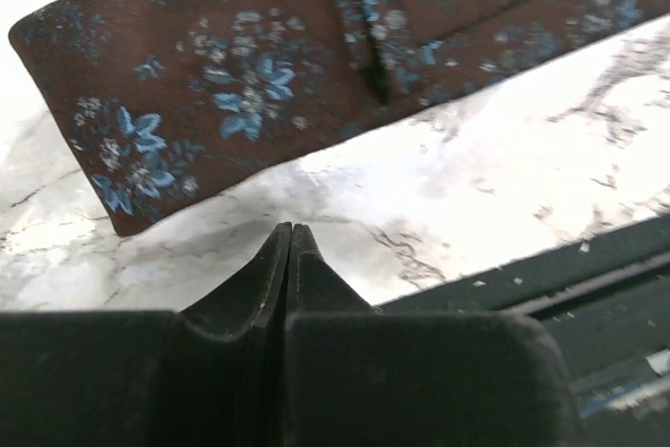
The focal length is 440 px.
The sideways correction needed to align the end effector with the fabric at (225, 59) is 13 mm to the left.
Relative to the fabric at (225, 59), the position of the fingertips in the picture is lower.
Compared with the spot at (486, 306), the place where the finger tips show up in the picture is higher.
